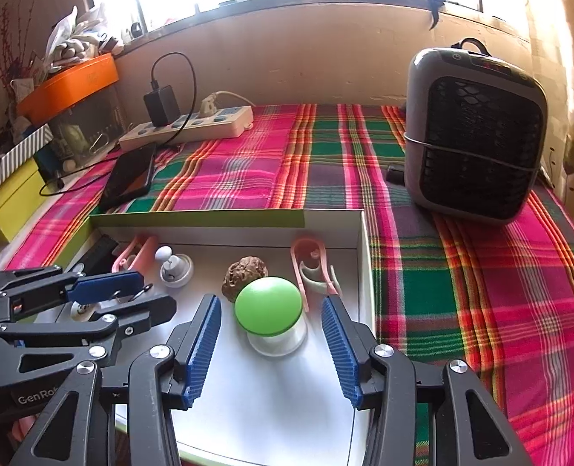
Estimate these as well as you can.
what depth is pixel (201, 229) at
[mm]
187 mm

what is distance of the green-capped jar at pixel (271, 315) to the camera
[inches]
4.6 in

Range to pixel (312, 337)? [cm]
13.8 cm

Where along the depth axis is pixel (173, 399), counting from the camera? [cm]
6.0 cm

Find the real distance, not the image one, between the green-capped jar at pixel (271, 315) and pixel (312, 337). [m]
0.036 m

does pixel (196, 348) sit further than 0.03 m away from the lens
yep

